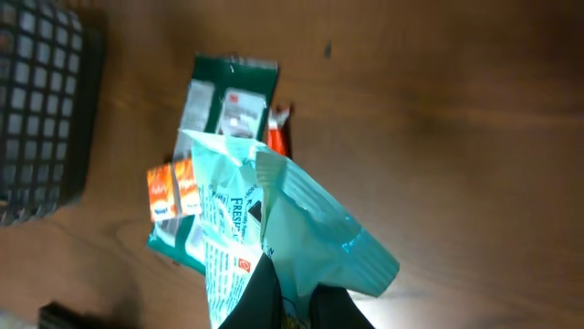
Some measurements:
wrist view, fingers at the pale teal packet at [283, 219], up or down?
Up.
What's the distance from my viewpoint to the pale teal packet at [283, 219]? Spell it out.
Eight centimetres.
